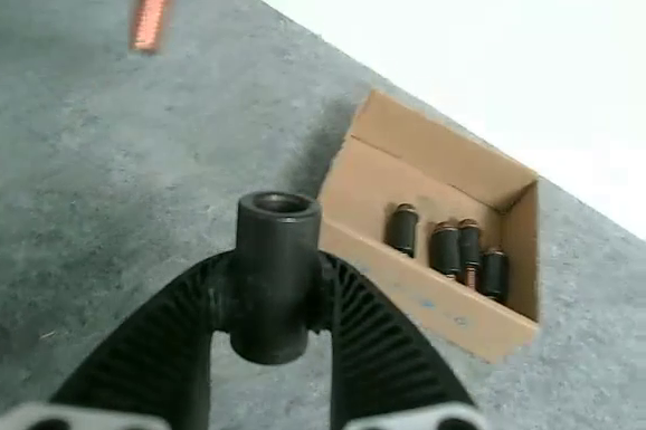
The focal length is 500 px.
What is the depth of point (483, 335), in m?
0.315
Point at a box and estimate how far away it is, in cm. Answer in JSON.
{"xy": [398, 156], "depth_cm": 43.7}
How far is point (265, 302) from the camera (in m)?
0.110
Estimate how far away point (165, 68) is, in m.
0.423
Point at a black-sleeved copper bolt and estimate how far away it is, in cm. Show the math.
Position in the image: (401, 239)
Edge pixels: (387, 228), (415, 231)
Span in pixels = sqrt((415 - 387)^2 + (231 - 228)^2) = 28 px
Actual span: about 2.0 cm
Depth = focal length * actual span / span in pixels = 500 * 2.0 / 28 = 35.7 cm
